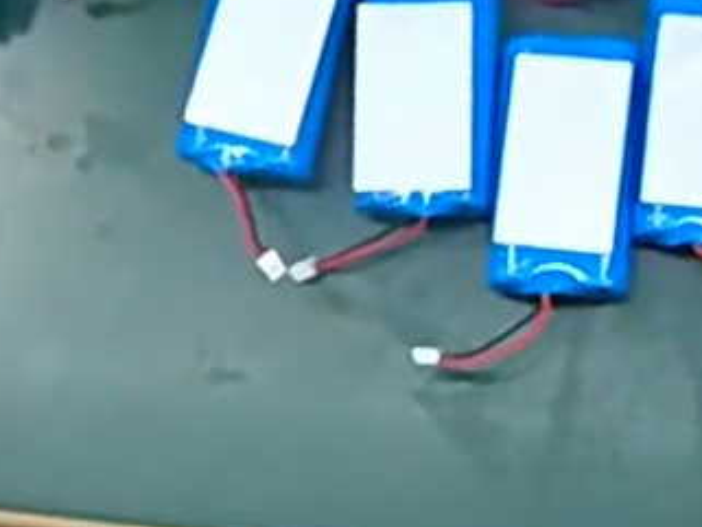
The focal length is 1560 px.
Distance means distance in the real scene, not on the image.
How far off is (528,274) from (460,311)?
0.027 m

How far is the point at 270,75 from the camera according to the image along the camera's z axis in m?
0.419

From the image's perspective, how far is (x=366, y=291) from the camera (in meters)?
0.429

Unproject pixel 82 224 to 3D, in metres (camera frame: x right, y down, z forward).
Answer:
(-0.073, -0.011, 0.444)

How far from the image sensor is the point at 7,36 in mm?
459

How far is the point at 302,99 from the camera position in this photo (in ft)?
1.366

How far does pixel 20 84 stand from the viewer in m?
0.453

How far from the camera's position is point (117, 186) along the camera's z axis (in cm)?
44.4

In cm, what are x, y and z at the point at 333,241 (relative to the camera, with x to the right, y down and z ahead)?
(-0.4, -0.6, 42.9)

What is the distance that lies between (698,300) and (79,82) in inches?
7.19

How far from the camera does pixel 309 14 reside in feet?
1.371

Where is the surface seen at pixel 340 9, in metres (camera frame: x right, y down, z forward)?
(-0.002, -0.067, 0.417)

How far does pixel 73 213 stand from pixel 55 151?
0.059 ft

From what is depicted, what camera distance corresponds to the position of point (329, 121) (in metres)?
0.418

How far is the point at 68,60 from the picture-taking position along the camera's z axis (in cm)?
45.2
